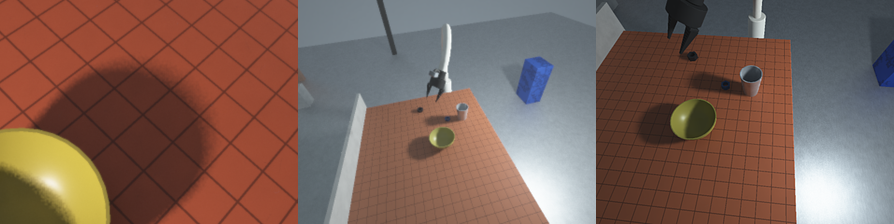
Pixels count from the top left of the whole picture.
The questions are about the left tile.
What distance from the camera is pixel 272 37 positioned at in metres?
0.504

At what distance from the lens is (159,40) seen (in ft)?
1.588

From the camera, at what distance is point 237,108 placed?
0.455 m

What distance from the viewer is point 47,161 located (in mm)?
383

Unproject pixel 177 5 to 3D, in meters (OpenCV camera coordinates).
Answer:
(0.035, -0.130, 0.510)

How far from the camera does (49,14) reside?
19.07 inches

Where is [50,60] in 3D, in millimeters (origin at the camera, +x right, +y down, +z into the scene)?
(-106, -55, 458)

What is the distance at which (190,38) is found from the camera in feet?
1.609

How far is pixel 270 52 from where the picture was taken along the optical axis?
0.493 m

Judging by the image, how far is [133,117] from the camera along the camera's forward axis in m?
0.438

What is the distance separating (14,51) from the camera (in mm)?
459
